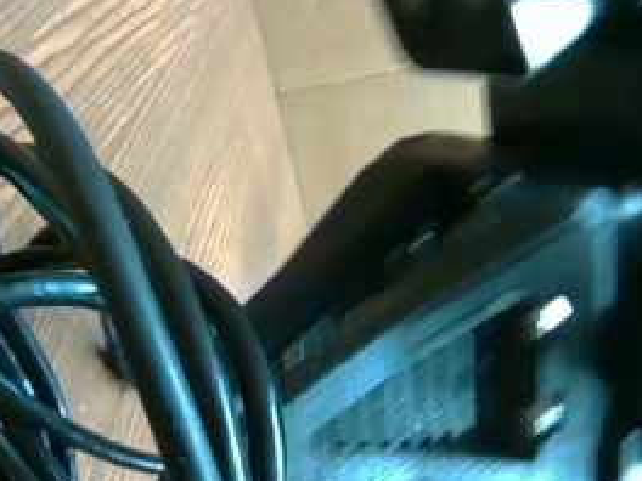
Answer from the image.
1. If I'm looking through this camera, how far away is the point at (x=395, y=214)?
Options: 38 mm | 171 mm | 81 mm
171 mm
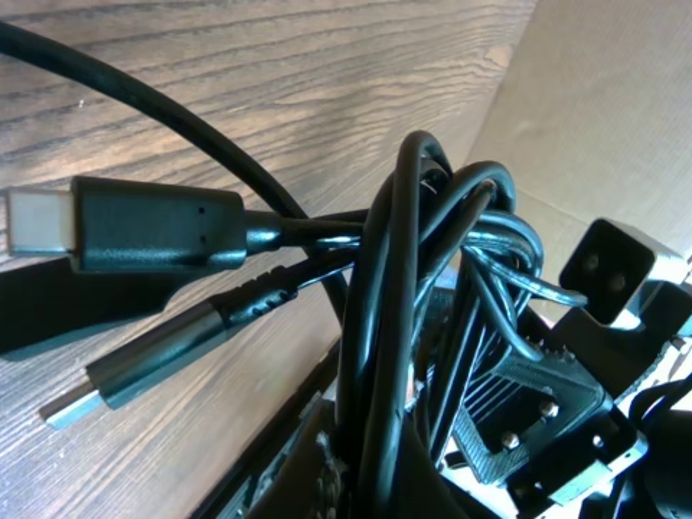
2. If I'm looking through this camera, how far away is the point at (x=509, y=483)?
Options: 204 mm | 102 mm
204 mm
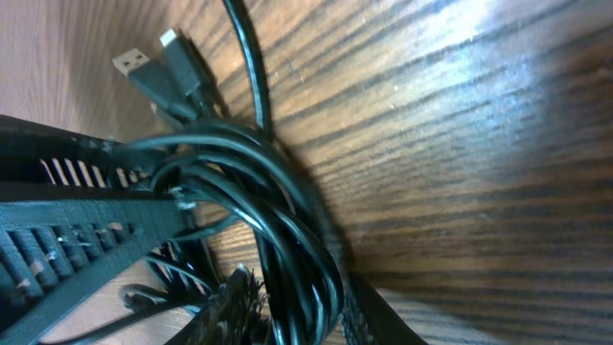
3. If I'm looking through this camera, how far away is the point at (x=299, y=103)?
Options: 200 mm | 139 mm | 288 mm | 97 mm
97 mm
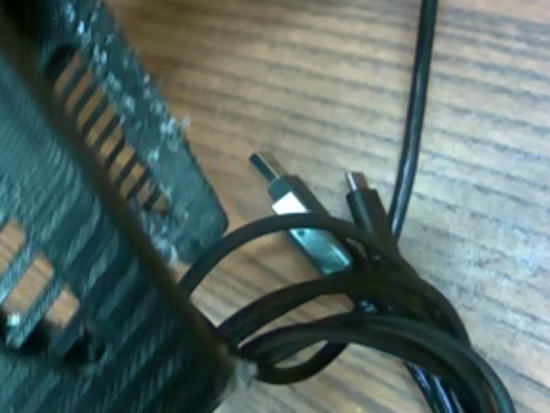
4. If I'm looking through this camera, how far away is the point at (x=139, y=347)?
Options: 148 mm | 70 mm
70 mm
